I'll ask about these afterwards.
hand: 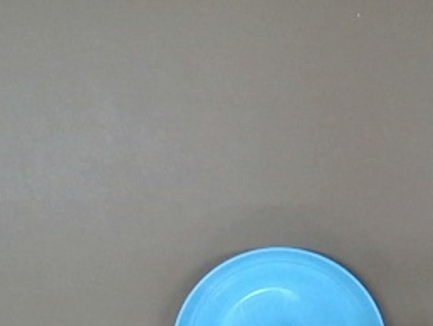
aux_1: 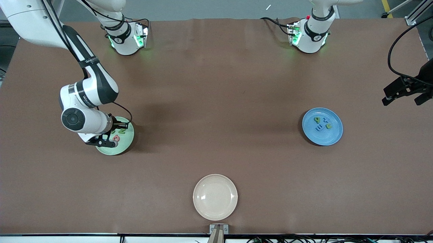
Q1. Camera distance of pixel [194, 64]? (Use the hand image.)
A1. About 63.4 centimetres.

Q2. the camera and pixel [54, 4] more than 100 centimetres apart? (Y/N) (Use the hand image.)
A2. N.

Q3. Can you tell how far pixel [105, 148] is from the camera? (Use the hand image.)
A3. About 63.6 centimetres.

